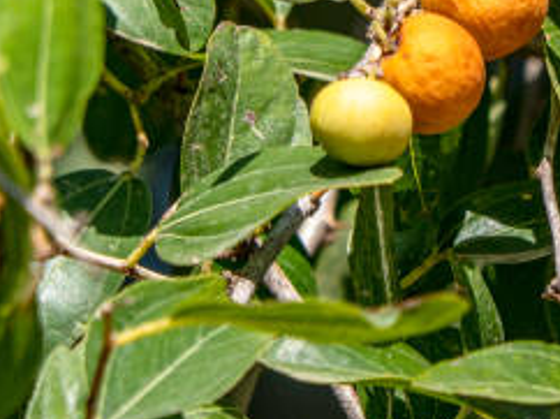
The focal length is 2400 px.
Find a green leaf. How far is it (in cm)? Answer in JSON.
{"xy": [336, 318], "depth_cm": 36.5}
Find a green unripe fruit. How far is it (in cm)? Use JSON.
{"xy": [362, 121], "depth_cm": 41.4}
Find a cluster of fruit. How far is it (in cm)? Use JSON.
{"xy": [436, 54], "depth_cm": 42.4}
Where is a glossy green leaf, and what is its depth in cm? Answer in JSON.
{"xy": [42, 26], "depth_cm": 35.5}
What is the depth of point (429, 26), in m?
0.43
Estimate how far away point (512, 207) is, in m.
0.48
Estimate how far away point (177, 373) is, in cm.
39.0
